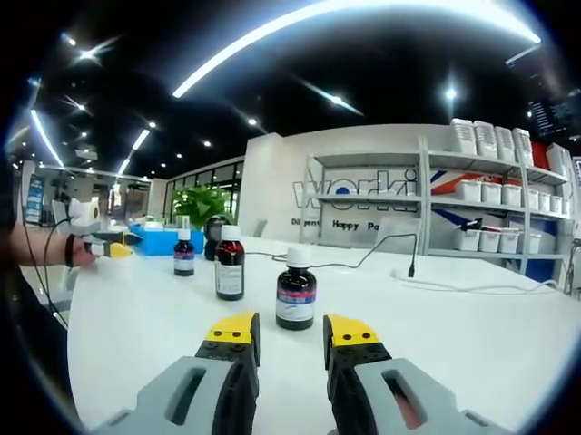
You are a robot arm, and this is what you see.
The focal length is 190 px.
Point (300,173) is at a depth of 3.16m.
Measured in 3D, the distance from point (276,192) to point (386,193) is 1.83m.
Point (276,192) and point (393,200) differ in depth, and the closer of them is point (393,200).
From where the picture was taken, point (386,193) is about 2.51m away.
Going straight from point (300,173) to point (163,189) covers 5.56m.
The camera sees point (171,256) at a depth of 0.49m.
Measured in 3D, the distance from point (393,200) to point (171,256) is 2.22m.
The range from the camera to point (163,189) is 5.67m.
